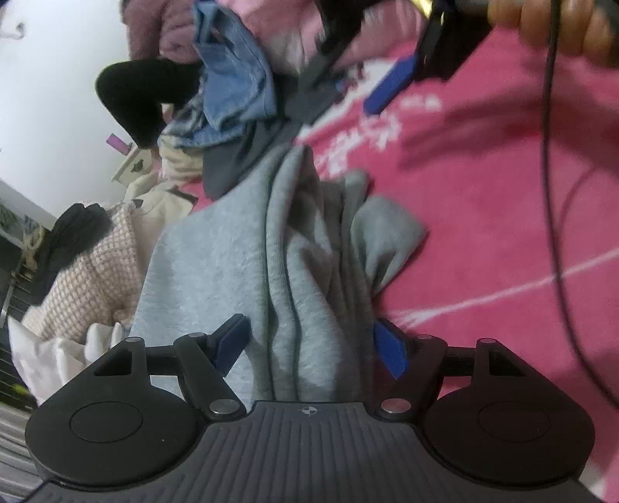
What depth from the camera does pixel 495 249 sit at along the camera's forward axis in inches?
5.89

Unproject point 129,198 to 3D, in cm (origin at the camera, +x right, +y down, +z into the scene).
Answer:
(-39.1, -12.2, 52.6)

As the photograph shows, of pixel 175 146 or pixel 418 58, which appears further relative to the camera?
pixel 175 146

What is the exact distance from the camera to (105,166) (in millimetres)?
1353

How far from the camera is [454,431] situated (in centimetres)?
4.9

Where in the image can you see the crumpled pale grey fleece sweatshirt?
[247,255]

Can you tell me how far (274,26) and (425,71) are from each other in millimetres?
253

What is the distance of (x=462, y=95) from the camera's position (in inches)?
8.43

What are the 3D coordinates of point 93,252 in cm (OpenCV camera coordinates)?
(-34.0, -0.5, 35.9)

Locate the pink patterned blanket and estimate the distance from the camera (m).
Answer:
[483,216], 0.163 m

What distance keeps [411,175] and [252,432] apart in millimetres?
207

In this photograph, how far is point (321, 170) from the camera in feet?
0.913

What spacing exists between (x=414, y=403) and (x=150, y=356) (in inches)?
3.02

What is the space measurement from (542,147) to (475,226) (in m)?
0.087

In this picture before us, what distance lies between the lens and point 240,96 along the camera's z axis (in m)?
0.380

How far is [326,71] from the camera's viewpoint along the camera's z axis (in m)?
0.139

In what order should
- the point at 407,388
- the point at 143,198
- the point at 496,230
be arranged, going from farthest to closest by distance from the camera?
the point at 143,198, the point at 496,230, the point at 407,388

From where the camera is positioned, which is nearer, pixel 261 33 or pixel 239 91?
pixel 261 33

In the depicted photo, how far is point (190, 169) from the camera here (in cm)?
45.8
